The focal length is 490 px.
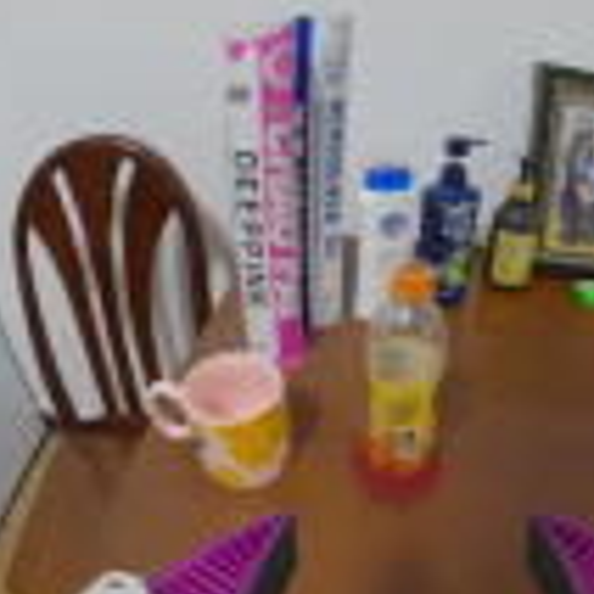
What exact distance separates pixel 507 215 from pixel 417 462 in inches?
15.91

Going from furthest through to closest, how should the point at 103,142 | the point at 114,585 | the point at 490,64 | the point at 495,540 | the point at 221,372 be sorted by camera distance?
the point at 103,142 → the point at 490,64 → the point at 221,372 → the point at 495,540 → the point at 114,585

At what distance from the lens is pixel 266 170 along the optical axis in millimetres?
459

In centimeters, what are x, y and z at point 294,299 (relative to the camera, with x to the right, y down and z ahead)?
(-0.4, 0.3, 55.4)

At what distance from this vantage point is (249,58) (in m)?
0.40

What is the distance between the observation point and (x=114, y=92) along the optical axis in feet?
2.82

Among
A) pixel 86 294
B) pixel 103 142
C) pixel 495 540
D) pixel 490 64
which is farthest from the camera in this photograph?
pixel 86 294

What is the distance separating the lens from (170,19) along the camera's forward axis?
767 millimetres

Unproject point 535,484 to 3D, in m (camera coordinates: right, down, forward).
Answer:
(0.227, 0.185, 0.414)

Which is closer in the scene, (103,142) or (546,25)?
(546,25)

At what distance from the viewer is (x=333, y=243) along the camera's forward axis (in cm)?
60.4

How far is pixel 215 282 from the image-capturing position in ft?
3.37

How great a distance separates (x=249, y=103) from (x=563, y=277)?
60.8 cm

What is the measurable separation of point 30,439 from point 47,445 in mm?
80

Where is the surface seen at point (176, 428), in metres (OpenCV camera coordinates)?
(-0.129, 0.131, 0.483)

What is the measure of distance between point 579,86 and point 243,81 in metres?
0.54

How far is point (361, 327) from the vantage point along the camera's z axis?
2.163 ft

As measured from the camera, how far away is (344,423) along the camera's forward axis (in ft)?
1.69

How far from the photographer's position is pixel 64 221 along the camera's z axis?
83.4 cm

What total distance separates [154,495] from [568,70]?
2.601 feet

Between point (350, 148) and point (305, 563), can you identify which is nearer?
point (305, 563)

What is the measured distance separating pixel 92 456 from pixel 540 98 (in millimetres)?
1068
